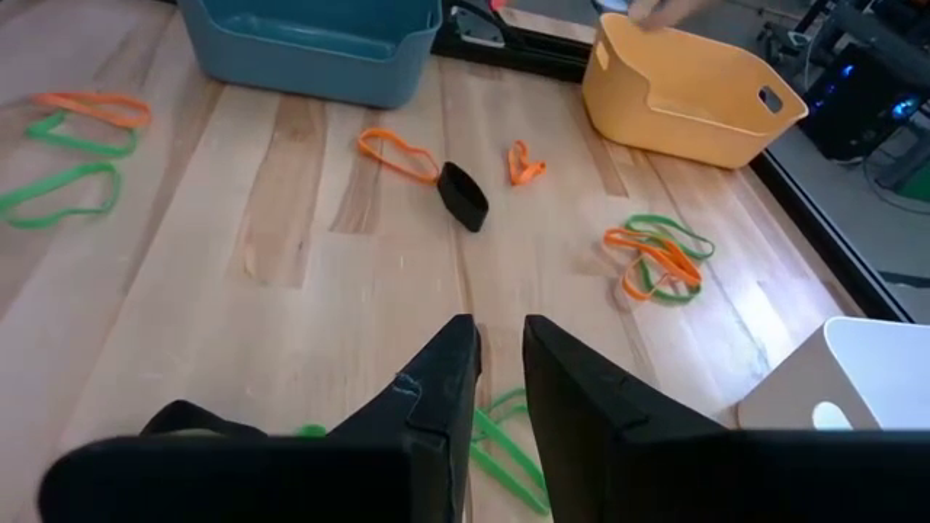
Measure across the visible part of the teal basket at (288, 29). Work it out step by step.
Physical span ≈ 18.1 cm
Edge pixels: (196, 54), (427, 54)
Span in the image = 427 − 196 = 231 px
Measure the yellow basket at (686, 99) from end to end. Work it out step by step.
Physical span ≈ 20.4 cm
Edge pixels: (587, 70), (790, 124)
Span in the image = √((790 − 587)² + (124 − 70)²) = 210 px
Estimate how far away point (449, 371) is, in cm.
7.6
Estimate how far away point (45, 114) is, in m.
0.318
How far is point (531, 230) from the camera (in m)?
0.359
